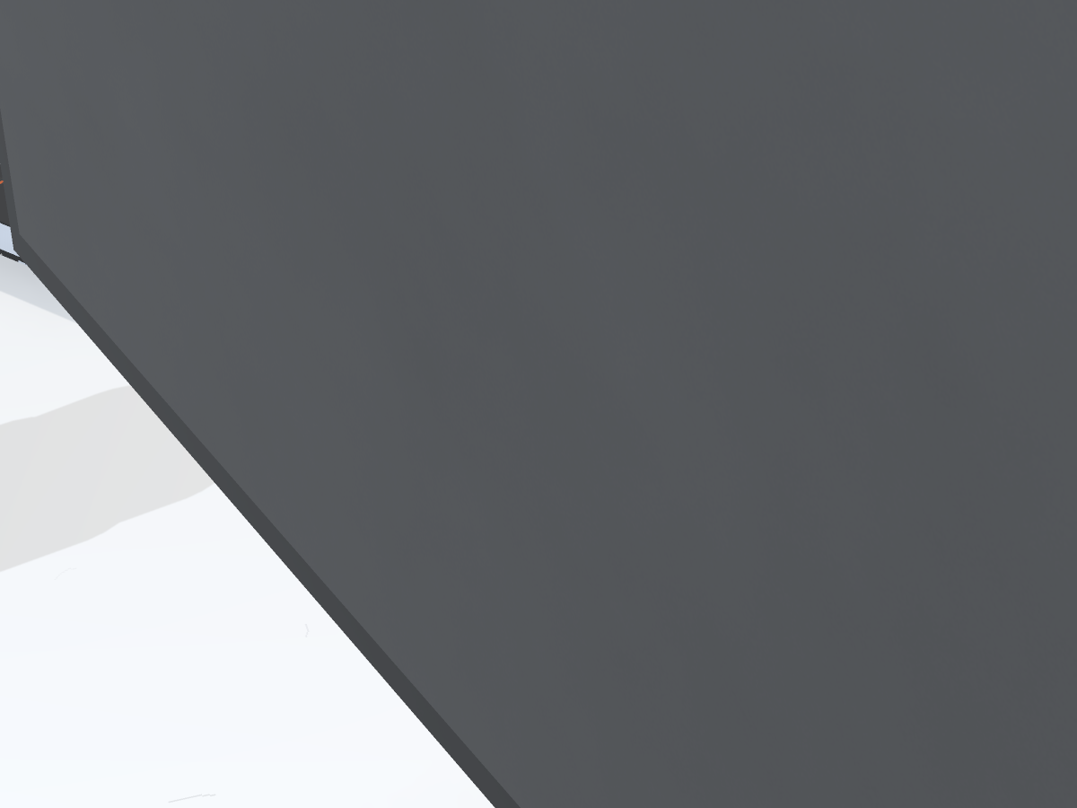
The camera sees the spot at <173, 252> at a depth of 62.8cm.
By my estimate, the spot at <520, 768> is 54.8cm from the camera.
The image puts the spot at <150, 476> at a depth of 85.2cm.
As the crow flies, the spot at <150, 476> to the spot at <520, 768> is 33.6cm.
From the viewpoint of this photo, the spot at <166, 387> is 67.0cm away.
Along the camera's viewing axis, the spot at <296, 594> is 80.4cm out.
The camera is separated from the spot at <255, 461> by 62.9cm.
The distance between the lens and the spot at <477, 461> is 51.2cm.
